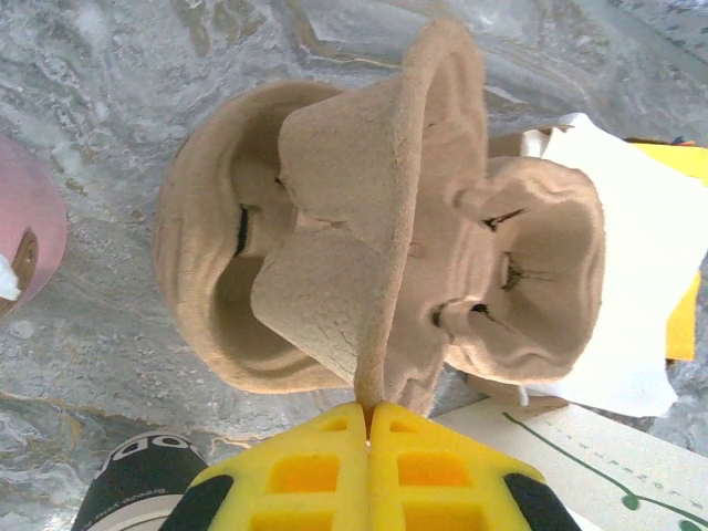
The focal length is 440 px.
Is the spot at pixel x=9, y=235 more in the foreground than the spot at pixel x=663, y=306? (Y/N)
Y
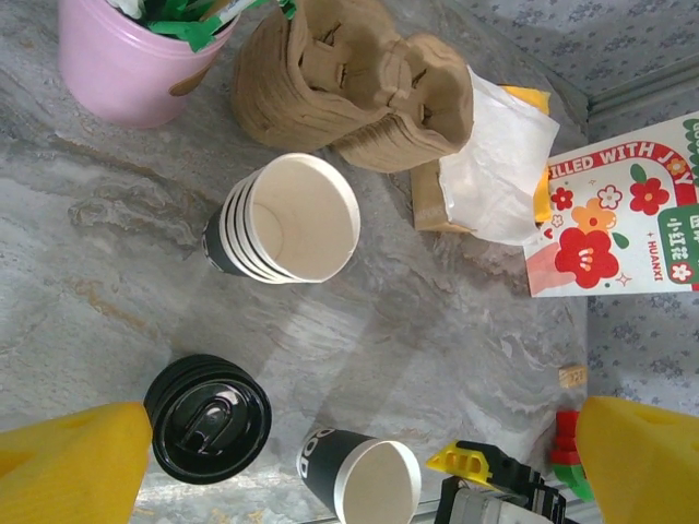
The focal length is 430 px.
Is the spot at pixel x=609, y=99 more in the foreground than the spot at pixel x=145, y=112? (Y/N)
N
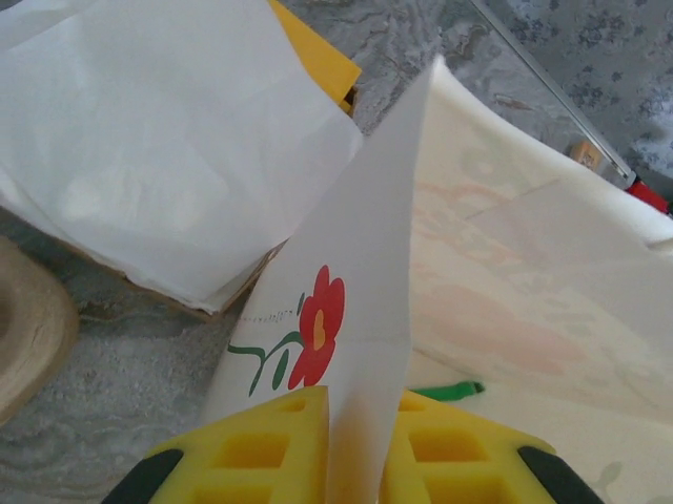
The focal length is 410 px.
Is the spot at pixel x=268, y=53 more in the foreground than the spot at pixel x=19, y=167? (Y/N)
N
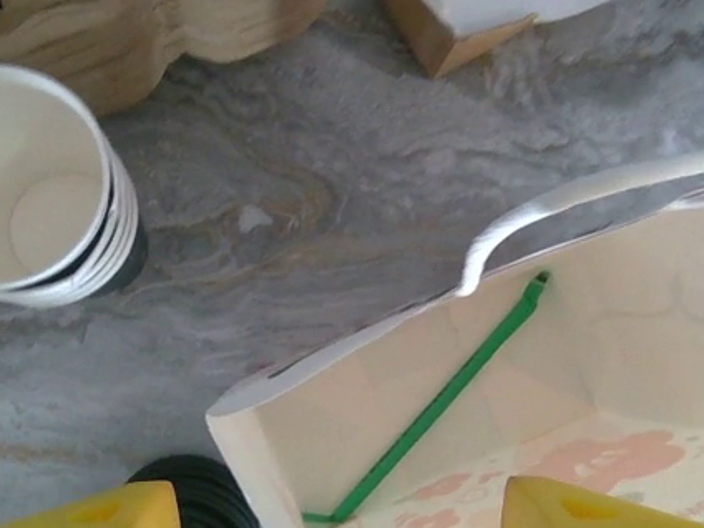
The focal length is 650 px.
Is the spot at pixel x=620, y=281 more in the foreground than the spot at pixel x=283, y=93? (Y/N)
Y
